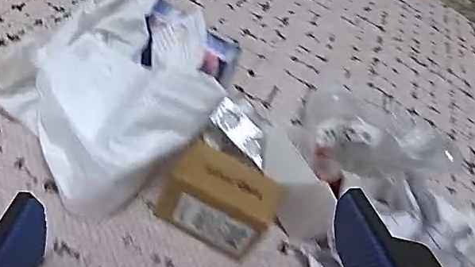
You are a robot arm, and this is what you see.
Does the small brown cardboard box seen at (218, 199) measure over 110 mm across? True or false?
false
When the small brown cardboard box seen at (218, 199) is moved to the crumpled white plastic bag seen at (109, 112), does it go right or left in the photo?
left
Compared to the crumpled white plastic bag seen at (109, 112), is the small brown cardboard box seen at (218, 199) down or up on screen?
down
